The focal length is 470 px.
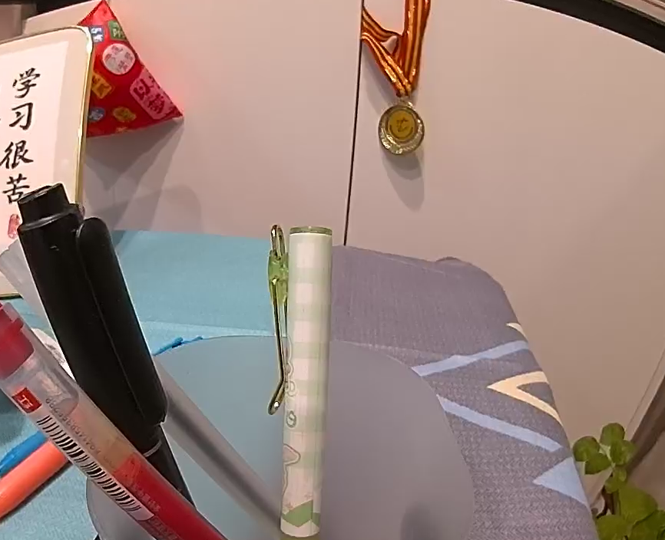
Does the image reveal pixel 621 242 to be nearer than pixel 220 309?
No

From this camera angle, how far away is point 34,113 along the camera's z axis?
326 mm

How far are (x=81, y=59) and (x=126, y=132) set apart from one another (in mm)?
276

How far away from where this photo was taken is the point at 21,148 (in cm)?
32.2

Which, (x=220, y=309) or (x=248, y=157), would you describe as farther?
(x=248, y=157)

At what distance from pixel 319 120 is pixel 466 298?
0.318 m

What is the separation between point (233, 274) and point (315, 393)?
287 millimetres

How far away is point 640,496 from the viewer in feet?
1.344

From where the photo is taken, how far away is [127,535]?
0.078 m

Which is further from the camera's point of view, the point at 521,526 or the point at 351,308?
the point at 351,308

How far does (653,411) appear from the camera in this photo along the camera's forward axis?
0.641 metres

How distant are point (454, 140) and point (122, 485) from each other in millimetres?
570

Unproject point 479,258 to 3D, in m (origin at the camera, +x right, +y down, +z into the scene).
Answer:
(0.194, -0.021, 0.612)

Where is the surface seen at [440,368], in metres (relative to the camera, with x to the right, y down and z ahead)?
(0.065, 0.057, 0.274)

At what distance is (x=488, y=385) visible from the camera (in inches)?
10.42

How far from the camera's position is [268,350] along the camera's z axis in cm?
11.0

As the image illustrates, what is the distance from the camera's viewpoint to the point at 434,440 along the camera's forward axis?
0.101m
